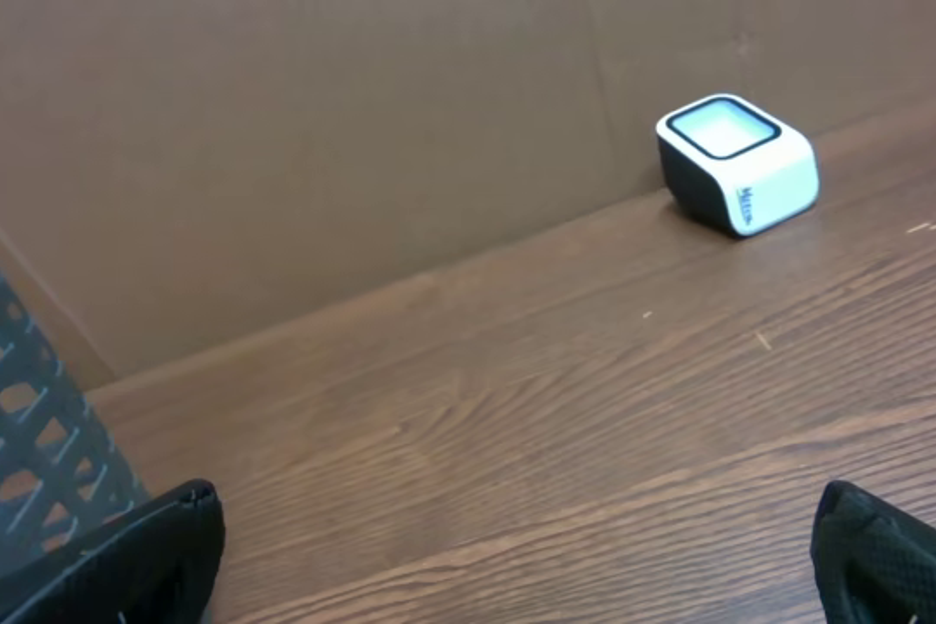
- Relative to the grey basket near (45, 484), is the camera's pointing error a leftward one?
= no
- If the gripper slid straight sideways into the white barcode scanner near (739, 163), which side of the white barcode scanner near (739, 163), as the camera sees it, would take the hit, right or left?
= left
